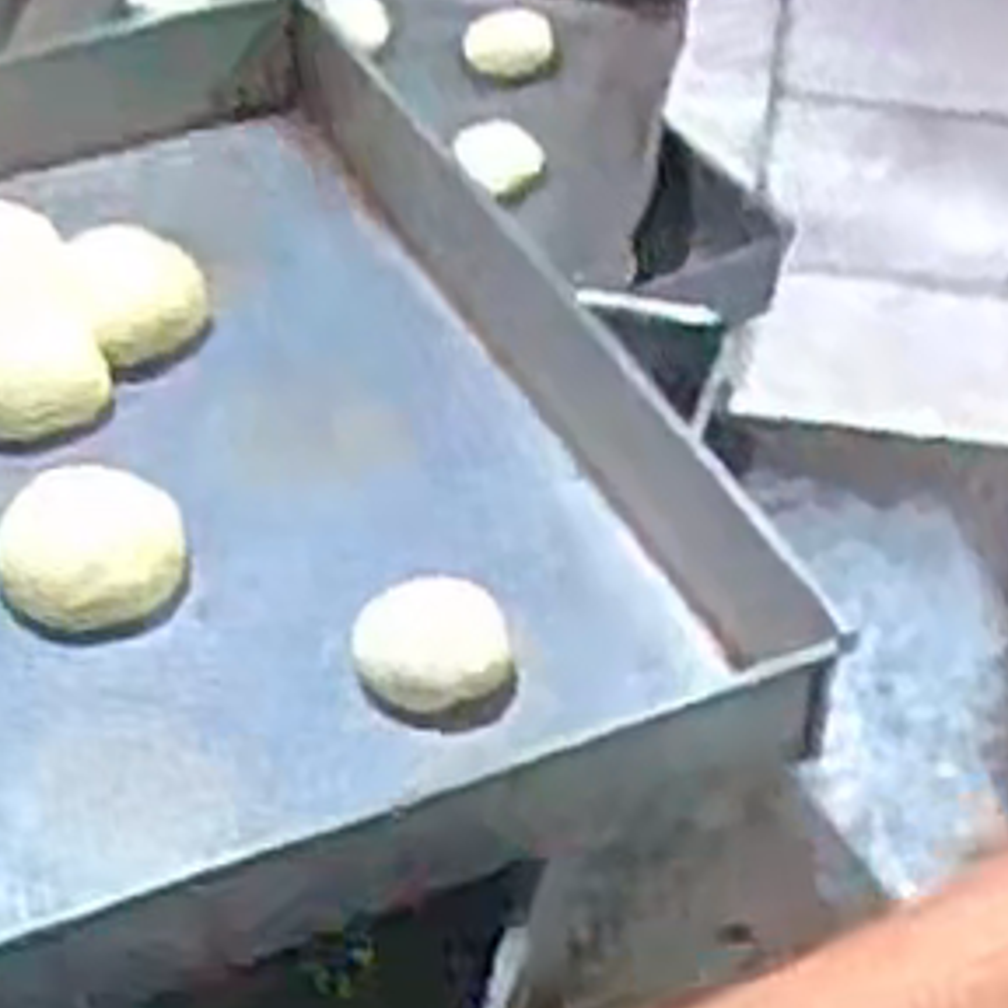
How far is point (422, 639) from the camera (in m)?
0.85
